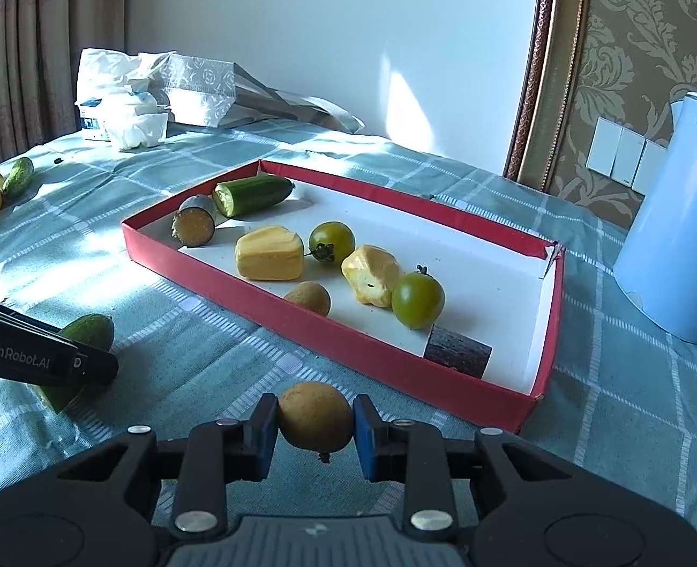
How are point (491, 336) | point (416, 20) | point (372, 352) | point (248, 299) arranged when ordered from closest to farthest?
point (372, 352) → point (248, 299) → point (491, 336) → point (416, 20)

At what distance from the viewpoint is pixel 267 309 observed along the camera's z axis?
0.773 feet

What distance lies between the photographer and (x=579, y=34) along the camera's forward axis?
0.46 m

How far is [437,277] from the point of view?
31.6 cm

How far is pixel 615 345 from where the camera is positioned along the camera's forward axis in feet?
0.92

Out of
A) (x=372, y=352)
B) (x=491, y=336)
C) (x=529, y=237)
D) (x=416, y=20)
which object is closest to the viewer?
(x=372, y=352)

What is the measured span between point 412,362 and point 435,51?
27.39 inches

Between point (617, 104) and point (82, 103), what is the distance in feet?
3.03

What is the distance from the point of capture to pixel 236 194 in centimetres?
35.1

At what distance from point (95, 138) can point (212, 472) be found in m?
0.74

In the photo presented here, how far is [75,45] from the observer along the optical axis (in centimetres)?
85.4

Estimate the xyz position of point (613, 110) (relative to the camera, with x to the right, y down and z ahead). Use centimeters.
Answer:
(42.7, -28.0, 49.3)

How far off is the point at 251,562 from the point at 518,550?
39 mm

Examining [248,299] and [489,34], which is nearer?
[248,299]

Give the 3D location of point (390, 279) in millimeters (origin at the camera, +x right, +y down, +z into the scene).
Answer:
(29, -3, 272)

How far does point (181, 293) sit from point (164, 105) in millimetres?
541

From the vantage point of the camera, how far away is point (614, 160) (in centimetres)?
52.2

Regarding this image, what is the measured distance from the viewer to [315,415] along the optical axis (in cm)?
12.7

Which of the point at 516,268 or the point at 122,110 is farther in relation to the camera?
the point at 122,110

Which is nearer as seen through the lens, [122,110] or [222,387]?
[222,387]

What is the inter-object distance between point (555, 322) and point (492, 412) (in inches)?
3.16

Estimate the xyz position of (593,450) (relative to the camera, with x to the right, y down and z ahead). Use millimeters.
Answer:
(152, 97, 195)

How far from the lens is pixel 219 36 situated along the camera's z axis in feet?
2.93
